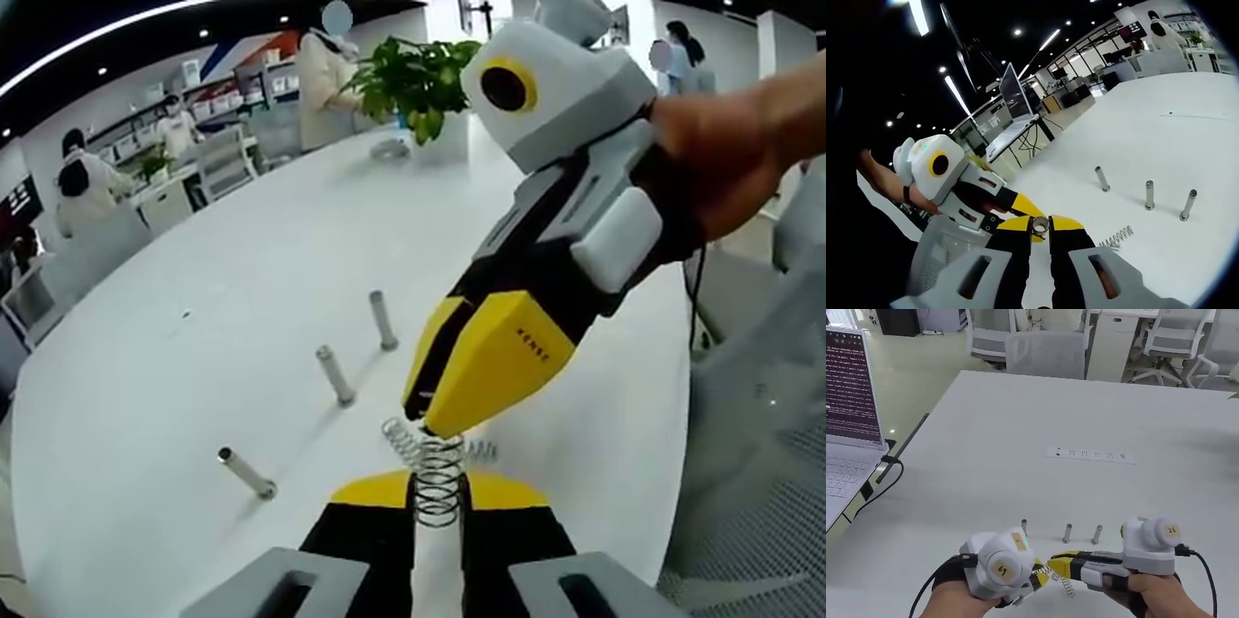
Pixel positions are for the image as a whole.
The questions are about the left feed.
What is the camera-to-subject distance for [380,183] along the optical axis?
0.715 metres

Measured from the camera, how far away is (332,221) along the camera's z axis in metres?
0.582

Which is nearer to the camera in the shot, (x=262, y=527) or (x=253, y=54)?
(x=262, y=527)

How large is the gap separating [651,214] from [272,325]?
377 millimetres

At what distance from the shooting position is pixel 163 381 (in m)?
0.327

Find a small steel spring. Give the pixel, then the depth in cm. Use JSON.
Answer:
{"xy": [441, 471], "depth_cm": 11.3}

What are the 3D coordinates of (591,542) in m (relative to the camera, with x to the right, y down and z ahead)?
(0.104, 0.143, 0.152)

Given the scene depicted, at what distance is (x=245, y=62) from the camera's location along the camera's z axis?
410.5 cm

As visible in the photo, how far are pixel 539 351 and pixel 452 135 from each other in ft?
2.523

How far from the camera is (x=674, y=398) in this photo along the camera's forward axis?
0.212 metres

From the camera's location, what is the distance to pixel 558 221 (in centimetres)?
10.3

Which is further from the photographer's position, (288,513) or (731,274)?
(731,274)

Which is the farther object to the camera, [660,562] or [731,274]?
[731,274]

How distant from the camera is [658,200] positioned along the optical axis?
0.097 metres

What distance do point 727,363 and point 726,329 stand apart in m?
0.601

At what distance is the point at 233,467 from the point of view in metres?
0.181

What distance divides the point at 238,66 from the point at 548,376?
20.979 ft

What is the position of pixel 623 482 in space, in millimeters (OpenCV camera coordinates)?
(138, 116, 176)
